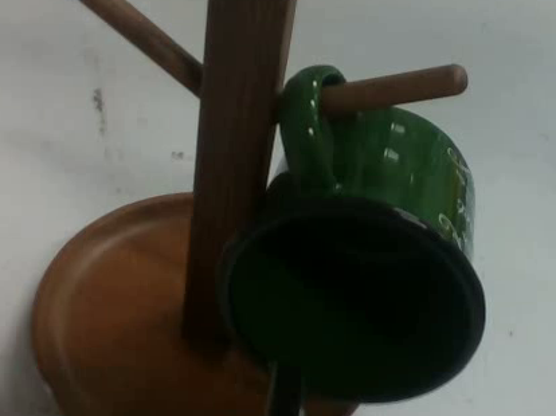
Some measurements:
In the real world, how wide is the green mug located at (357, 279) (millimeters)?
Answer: approximately 74 mm
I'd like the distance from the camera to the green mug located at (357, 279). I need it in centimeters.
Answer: approximately 33 cm
